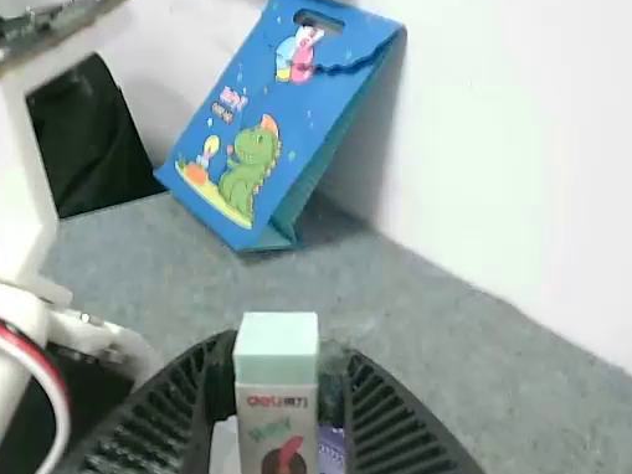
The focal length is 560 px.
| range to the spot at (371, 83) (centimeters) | 55.8 |
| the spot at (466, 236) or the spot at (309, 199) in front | spot at (466, 236) |
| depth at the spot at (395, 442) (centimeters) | 9.4 |
